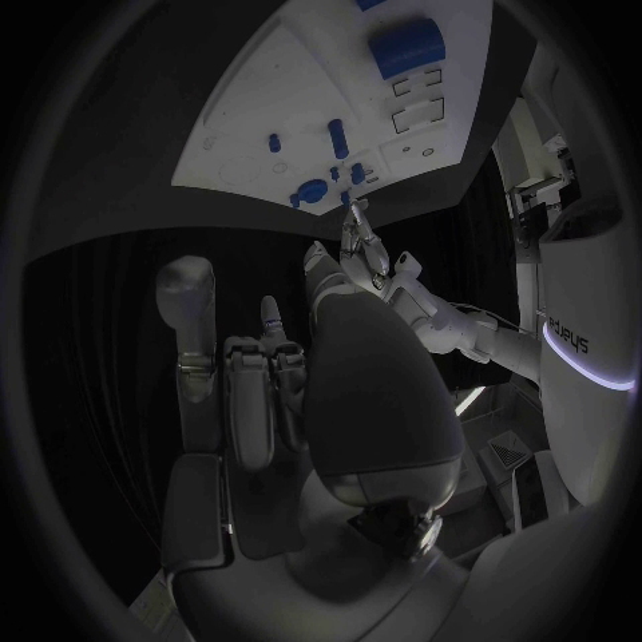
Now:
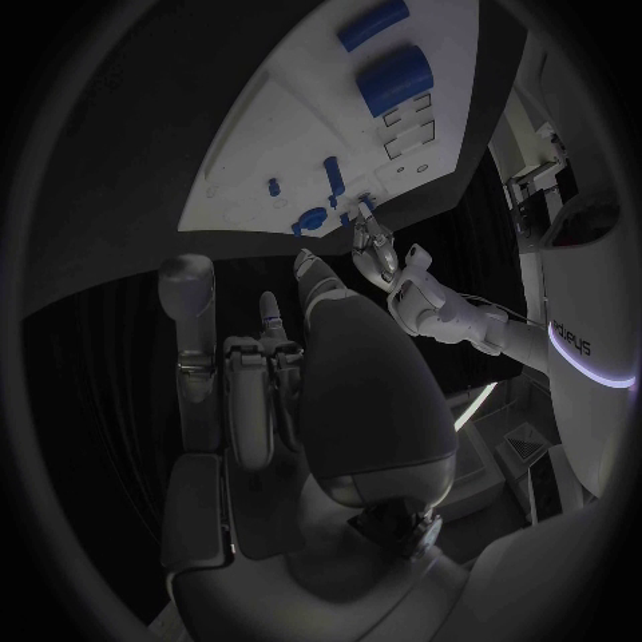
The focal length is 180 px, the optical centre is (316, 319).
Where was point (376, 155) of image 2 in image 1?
[383, 127]
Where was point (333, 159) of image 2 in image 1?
[339, 123]
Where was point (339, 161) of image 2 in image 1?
[344, 125]
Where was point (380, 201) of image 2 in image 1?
[382, 183]
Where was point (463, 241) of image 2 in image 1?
[461, 243]
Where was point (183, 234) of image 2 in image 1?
[177, 190]
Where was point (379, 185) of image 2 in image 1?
[383, 163]
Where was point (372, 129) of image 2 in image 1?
[380, 98]
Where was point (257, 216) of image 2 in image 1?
[255, 178]
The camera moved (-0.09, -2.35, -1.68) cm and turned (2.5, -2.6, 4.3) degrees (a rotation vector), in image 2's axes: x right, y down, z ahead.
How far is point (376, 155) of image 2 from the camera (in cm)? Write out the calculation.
Same point in image 1: (383, 127)
Lens distortion: too large to triangulate
Estimated depth ~ 21.2 cm
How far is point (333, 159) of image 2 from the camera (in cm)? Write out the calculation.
Same point in image 1: (339, 123)
Lens distortion: too large to triangulate
Estimated depth ~ 18.5 cm
